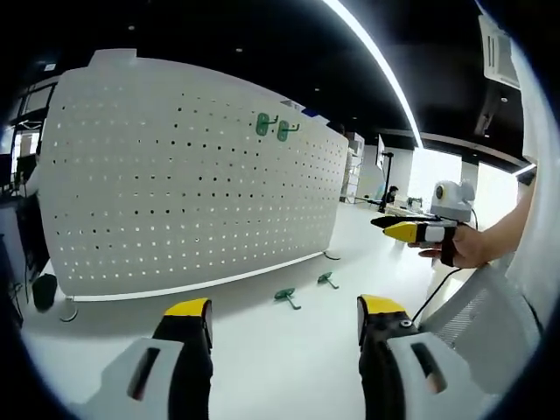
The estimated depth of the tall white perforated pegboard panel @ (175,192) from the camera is 24.7 centimetres.
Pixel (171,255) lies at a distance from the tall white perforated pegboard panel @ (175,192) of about 10.5 centimetres.
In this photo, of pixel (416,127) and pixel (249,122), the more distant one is pixel (416,127).
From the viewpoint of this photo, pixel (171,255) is 26.3 centimetres away.
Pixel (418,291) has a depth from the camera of 37.3 centimetres.
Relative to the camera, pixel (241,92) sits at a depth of 26.6 centimetres.
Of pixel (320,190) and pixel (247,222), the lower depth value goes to pixel (247,222).
